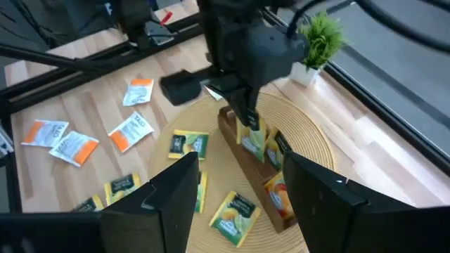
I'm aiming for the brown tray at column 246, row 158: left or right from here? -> For the brown tray at column 246, row 158, it's right.
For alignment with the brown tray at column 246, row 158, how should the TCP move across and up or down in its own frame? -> You'd move 3.1 centimeters right and 15.1 centimeters down.
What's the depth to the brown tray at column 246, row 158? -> About 42.2 centimeters from the camera.
